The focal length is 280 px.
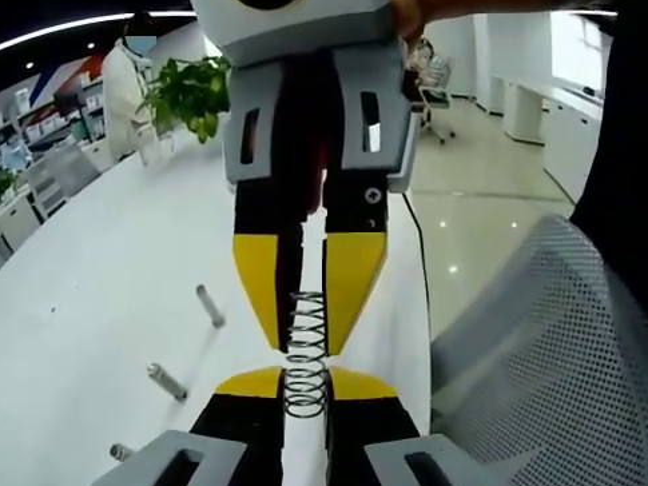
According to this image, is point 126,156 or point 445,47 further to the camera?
point 445,47

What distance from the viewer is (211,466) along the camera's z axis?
0.044 m

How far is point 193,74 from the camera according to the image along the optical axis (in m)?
0.607

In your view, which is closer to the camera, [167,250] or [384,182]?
[384,182]

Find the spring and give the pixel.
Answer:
(306, 354)

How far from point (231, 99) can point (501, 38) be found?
16.505ft

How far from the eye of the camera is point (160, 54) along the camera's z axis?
4.267m

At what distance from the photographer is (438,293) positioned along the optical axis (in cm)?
137.6

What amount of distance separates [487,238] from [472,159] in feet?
4.404

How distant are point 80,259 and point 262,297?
0.595 m

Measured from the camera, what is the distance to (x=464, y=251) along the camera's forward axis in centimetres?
158.3

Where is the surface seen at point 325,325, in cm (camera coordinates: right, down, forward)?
(0.1, 3.0, 10.0)

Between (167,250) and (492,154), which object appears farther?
(492,154)

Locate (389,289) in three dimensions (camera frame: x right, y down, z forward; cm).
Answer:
(7.6, 5.3, 31.8)

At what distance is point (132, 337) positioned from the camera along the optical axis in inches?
11.25

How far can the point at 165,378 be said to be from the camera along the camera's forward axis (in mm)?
201

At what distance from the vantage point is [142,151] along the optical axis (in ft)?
2.633

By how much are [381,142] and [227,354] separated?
0.260 m
